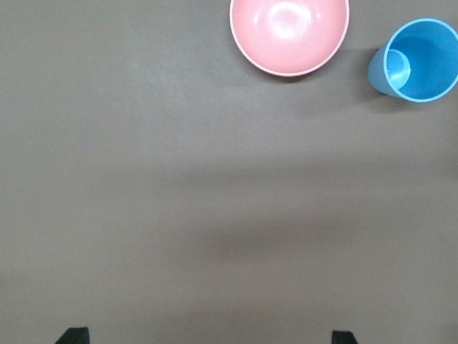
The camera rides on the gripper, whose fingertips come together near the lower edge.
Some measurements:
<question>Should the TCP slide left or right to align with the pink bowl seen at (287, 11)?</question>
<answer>right</answer>
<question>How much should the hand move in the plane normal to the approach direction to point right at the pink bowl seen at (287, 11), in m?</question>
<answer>right 0.071 m / up 0.236 m</answer>
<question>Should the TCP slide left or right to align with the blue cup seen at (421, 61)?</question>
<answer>right</answer>
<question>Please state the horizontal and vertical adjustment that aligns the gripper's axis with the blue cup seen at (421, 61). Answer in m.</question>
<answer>right 0.229 m / up 0.174 m</answer>
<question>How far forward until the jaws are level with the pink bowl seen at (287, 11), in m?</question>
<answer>0.363 m</answer>
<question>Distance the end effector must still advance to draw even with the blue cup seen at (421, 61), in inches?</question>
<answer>13.5 in</answer>
